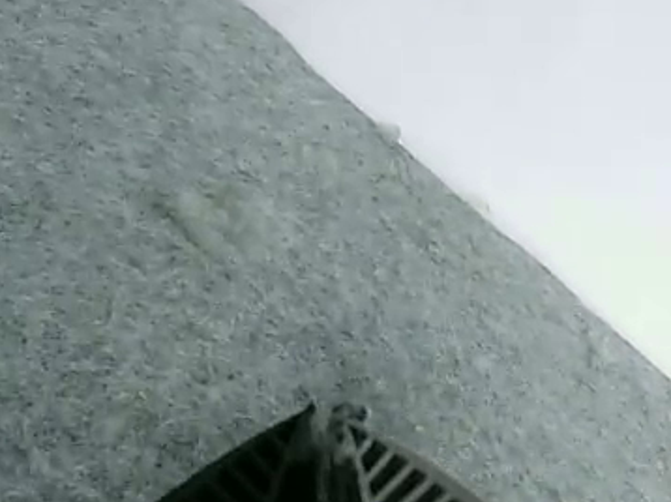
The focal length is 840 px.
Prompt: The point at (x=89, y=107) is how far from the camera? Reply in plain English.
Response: The distance from the camera to the point at (x=89, y=107) is 31.4 centimetres.

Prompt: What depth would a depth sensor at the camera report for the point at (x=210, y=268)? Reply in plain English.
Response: Seen from the camera, the point at (x=210, y=268) lies at a depth of 29.7 centimetres.

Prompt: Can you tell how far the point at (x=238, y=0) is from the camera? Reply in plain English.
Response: Seen from the camera, the point at (x=238, y=0) lies at a depth of 43.8 centimetres.

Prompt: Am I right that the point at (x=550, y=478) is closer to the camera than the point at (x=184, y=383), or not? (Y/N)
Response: N

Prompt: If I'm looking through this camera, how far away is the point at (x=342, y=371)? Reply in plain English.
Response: The distance between the lens and the point at (x=342, y=371) is 30.5 centimetres.

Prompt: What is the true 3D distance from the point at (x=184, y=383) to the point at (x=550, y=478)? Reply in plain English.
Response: The 3D distance between the point at (x=184, y=383) and the point at (x=550, y=478) comes to 16.7 centimetres.

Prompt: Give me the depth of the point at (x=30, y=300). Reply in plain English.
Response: The z-distance from the camera to the point at (x=30, y=300) is 24.3 centimetres.

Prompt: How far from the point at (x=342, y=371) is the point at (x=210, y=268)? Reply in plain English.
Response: Going straight from the point at (x=210, y=268) to the point at (x=342, y=371) covers 6.0 centimetres.

